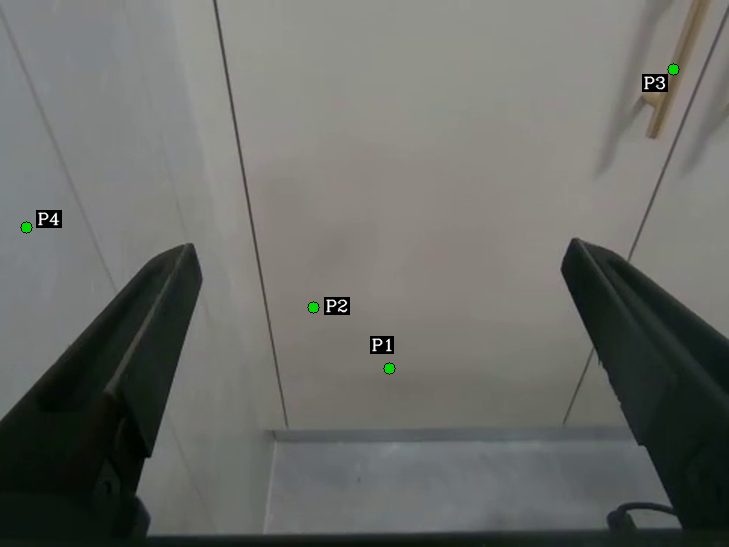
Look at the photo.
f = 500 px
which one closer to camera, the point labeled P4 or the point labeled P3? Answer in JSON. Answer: {"estimate": "point labeled P4"}
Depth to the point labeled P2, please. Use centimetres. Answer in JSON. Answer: {"estimate_cm": 54}
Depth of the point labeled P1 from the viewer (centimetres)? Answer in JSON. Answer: {"estimate_cm": 61}
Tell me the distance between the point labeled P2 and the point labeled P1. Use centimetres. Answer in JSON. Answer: {"estimate_cm": 14}
